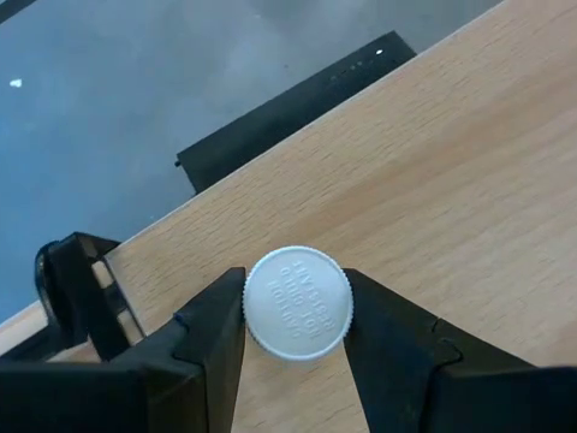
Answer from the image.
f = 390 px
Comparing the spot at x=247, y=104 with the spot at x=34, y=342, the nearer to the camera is the spot at x=34, y=342.
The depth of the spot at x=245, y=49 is 1224 millimeters.
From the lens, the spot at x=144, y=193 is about 1170 millimeters away.
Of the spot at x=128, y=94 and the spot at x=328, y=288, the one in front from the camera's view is the spot at x=328, y=288.
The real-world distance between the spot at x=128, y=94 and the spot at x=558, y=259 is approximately 1311 millimeters.
